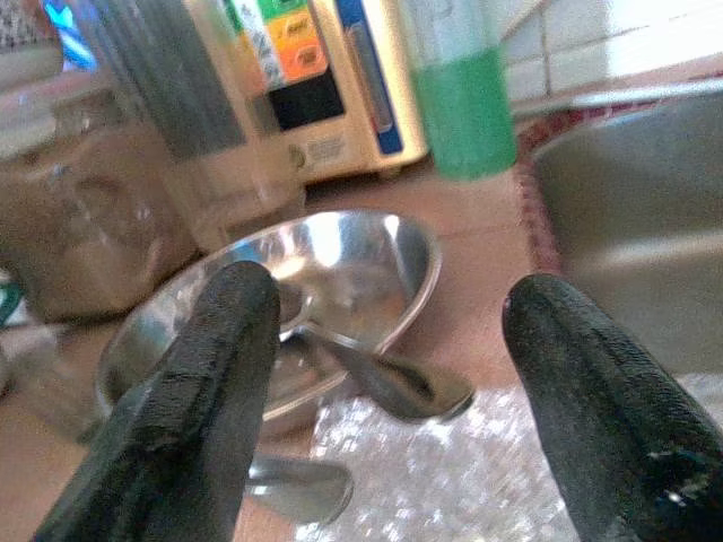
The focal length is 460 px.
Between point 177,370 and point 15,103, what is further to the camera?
point 15,103

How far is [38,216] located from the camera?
0.847ft

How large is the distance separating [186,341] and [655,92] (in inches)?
16.64

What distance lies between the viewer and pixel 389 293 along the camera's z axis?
0.732 ft

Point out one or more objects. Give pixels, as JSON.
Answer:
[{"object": "spoon", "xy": [384, 378]}]

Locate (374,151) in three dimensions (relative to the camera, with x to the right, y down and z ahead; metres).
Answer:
(0.007, -0.089, 0.337)

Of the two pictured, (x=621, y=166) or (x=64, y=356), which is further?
(x=621, y=166)

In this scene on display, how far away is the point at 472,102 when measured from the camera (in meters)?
0.300

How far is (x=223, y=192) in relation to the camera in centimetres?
33.3

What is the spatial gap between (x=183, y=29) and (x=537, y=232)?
9.67 inches

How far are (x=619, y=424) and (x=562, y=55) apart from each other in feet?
1.514

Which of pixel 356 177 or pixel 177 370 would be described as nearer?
pixel 177 370

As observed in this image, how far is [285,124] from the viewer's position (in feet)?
1.114

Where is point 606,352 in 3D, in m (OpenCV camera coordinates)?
(0.037, 0.013, 0.070)

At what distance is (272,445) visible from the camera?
0.164 meters

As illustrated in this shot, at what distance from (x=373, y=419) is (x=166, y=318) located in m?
0.142

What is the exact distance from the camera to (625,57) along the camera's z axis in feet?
1.389

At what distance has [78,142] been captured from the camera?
0.858ft
